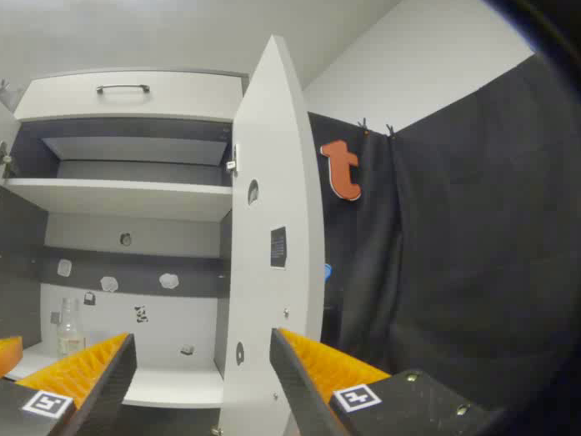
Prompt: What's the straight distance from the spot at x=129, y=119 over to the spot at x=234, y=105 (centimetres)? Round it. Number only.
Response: 22

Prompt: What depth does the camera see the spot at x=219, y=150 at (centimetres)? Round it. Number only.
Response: 62

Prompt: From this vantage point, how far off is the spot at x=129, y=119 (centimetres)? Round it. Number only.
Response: 42

